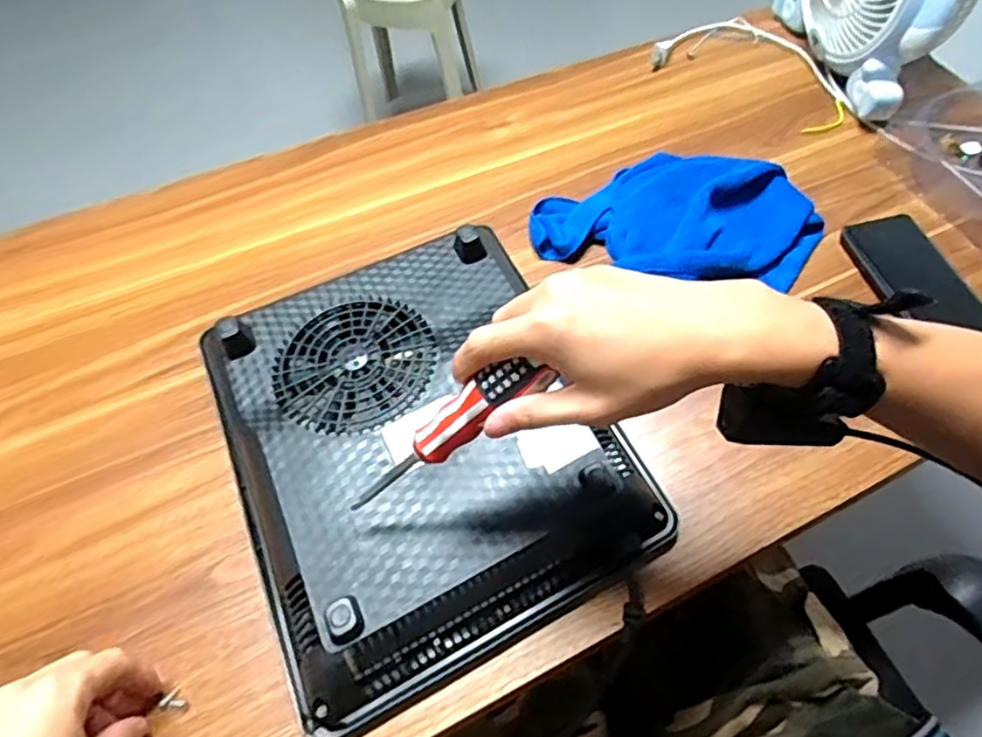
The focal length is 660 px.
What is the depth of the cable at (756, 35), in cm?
84.2
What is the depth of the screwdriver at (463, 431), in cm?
38.2
